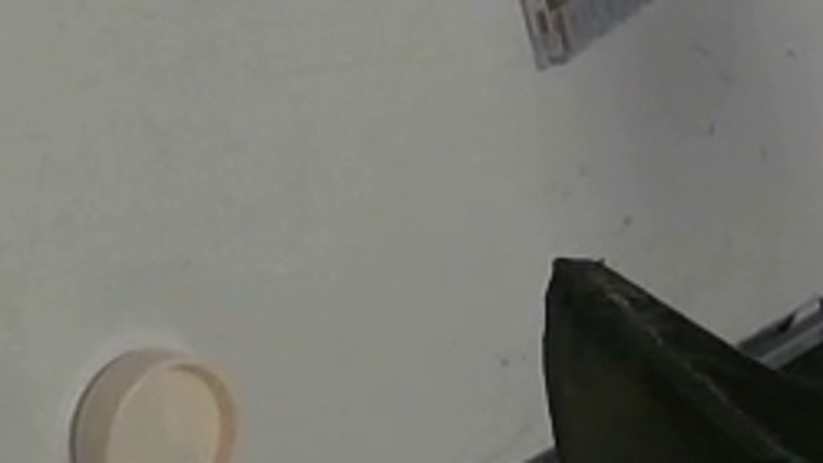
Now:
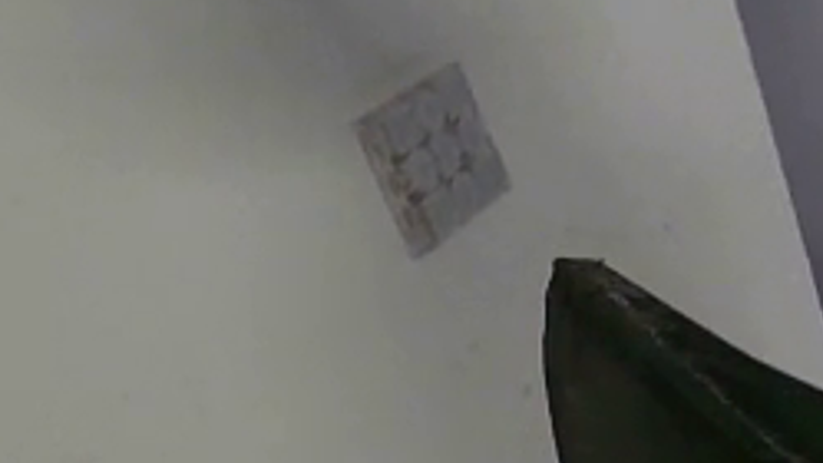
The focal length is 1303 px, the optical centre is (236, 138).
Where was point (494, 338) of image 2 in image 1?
[606, 164]
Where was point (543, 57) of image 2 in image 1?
out of view
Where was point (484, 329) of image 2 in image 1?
[598, 153]
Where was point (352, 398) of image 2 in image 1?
[456, 218]
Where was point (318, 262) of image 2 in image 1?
[443, 66]
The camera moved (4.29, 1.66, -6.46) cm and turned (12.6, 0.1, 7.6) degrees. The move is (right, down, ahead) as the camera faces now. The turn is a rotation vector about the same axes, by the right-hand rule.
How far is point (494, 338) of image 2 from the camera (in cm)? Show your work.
In image 1: (606, 164)
Lens distortion: small
Without the rotation = (606, 164) rotated by (-12.6, -0.1, -7.6) degrees = (632, 405)
Disparity in x = 632 - 494 = 138 px
Pixels from centre = 632 - 236 = 396 px
Depth = (focal length * move right - pixels from centre * move ahead) / disparity = (1303 * 4.29 - 396 * (-6.46)) / 138 = (5589.87 - (-2558.16)) / 138 = 8148.03 / 138 = 59.0 cm
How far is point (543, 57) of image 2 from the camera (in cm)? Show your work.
In image 1: out of view, so can't triangulate
Estimated depth: about 65.8 cm
